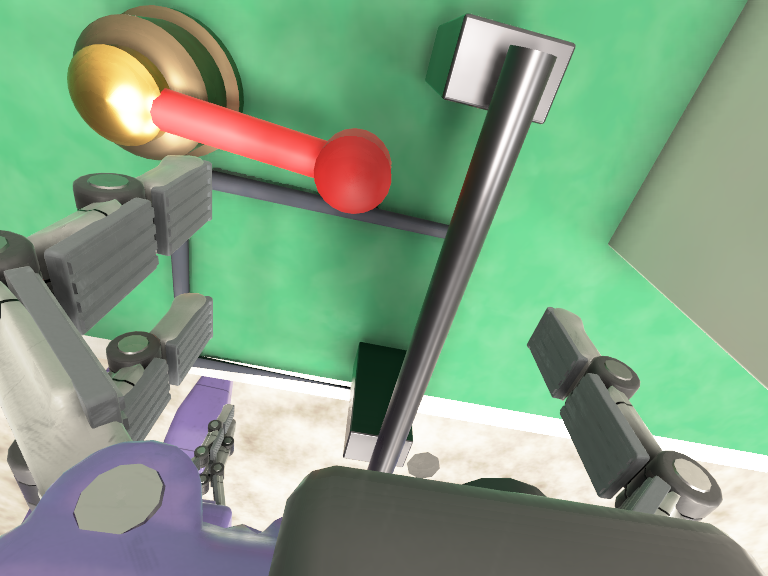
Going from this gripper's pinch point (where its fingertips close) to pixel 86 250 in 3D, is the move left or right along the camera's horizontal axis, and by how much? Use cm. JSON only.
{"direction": "left", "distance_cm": 5.8}

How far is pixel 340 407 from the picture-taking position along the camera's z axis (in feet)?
5.860

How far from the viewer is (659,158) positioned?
352mm

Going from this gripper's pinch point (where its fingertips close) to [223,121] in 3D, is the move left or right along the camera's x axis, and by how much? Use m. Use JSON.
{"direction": "left", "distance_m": 0.105}

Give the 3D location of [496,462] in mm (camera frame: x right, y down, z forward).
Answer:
(562, 872, 1974)

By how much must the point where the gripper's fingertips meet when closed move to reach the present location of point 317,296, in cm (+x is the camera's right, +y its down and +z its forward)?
(-7.3, 0.7, 28.3)

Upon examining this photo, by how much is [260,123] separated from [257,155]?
0.068ft

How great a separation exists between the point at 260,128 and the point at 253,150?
1.5cm

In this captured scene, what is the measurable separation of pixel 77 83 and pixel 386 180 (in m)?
0.201

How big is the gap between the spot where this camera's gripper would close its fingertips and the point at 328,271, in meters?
0.273

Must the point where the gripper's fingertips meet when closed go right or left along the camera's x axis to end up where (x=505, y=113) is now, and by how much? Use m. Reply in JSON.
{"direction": "right", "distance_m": 0.057}

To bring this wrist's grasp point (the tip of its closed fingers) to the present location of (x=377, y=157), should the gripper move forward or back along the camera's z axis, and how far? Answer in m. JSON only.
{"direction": "forward", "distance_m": 0.108}

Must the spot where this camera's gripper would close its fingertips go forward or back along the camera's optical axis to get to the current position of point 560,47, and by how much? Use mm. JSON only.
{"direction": "forward", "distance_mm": 47}

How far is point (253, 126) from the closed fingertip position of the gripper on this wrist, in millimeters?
178

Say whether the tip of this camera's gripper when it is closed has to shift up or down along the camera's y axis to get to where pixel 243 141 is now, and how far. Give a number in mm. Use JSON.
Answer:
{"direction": "up", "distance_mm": 100}

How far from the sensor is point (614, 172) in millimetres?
362

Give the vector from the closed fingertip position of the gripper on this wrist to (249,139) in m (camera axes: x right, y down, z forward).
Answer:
(-0.089, -0.101, 0.110)

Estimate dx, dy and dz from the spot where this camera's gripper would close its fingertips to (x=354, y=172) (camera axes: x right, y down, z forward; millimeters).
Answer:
(-19, -79, 109)

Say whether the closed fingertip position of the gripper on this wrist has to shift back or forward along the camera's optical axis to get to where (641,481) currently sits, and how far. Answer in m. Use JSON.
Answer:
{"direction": "back", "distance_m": 0.051}

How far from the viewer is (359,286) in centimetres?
42.9
